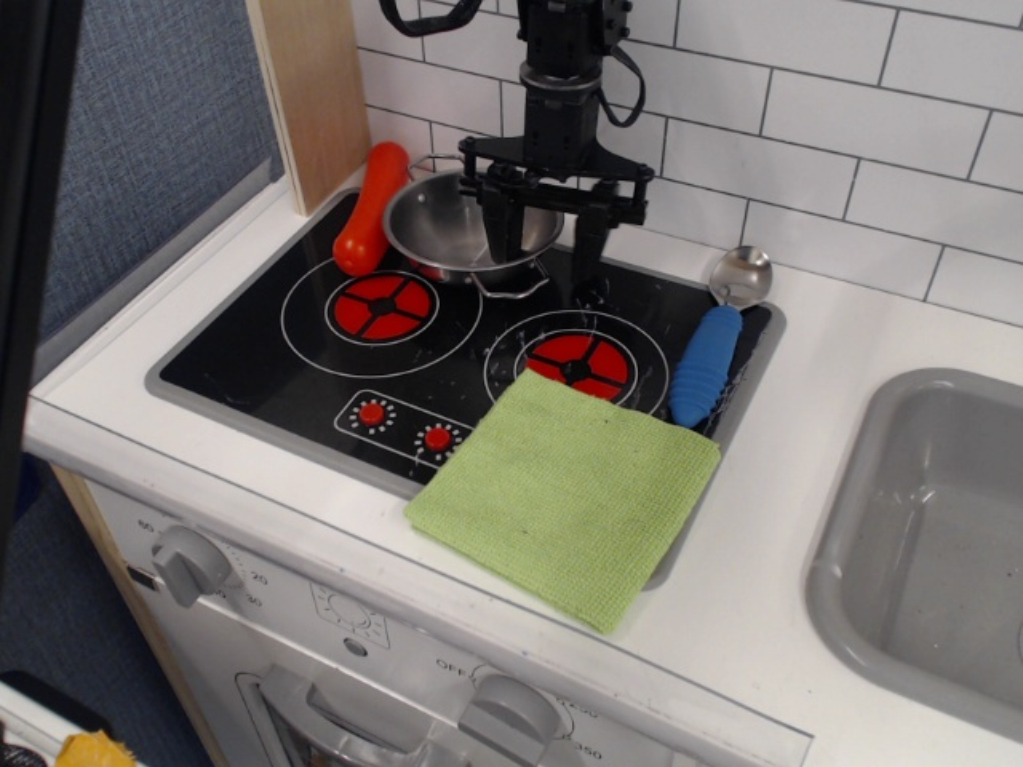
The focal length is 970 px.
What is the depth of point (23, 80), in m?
0.17
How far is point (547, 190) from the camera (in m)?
0.51
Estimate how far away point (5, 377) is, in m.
0.18
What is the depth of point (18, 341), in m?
0.18
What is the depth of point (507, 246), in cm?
52.4
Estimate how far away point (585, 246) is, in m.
0.51
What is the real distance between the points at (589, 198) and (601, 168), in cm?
1.9
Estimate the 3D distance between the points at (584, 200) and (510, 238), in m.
0.05
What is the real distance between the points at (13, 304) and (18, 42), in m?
0.05
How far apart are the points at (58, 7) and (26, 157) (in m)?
0.03
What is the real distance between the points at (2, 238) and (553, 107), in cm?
33.5
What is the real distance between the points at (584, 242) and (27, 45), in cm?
36.1
